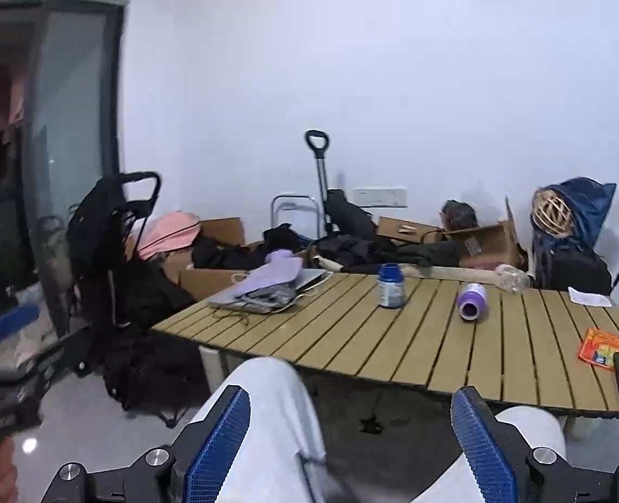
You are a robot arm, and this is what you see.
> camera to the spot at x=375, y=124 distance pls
1464 mm.
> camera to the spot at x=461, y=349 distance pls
539 mm.
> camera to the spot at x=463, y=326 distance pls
623 mm.
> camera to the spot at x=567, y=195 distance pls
973 mm.
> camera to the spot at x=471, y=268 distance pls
983 mm.
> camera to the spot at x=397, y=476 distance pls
602 mm.
